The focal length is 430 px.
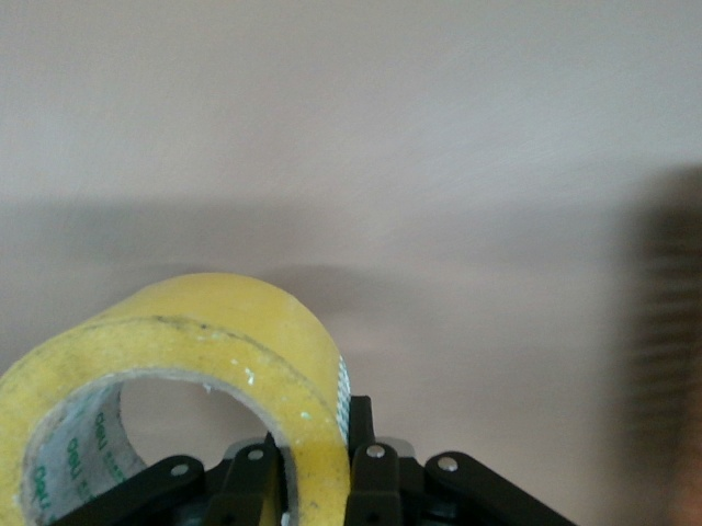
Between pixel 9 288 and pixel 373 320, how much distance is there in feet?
0.55

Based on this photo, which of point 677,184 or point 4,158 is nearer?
point 4,158

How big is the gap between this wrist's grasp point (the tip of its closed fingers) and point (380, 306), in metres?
0.06

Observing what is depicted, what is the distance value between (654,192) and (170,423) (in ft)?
0.87

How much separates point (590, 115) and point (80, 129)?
233 millimetres

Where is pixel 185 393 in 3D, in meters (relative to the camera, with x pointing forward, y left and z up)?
(0.207, 0.082, -0.063)

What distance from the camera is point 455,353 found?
0.708 feet

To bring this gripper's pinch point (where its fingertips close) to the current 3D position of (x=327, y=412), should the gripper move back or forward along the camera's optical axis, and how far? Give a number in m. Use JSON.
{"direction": "back", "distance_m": 0.050}

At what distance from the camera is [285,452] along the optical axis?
0.12 m

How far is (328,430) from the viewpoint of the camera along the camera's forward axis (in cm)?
11.4

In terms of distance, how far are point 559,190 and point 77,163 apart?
223 millimetres

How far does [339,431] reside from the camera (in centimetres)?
11.5

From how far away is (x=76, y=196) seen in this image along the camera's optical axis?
0.19m

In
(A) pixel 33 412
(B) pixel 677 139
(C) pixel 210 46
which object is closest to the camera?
(A) pixel 33 412

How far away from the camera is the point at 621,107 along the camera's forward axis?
20.0cm

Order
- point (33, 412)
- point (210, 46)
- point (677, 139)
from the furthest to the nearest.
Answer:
point (677, 139) → point (210, 46) → point (33, 412)

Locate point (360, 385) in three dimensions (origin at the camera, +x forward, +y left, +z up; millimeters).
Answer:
(214, -3, -61)

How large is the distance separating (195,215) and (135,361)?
0.10m

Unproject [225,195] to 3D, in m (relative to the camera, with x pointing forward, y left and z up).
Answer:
(0.194, 0.059, 0.032)

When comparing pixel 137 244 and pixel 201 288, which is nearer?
pixel 201 288

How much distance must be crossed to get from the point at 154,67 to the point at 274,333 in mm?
138

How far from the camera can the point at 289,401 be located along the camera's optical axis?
11.1cm

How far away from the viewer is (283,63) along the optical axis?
0.19 meters

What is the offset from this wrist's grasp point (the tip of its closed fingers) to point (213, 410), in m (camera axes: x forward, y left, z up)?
(0.046, 0.059, -0.013)

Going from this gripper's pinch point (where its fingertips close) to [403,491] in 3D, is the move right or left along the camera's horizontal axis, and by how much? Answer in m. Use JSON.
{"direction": "right", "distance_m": 0.023}

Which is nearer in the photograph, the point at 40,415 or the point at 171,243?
the point at 40,415

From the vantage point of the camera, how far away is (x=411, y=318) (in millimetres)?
211
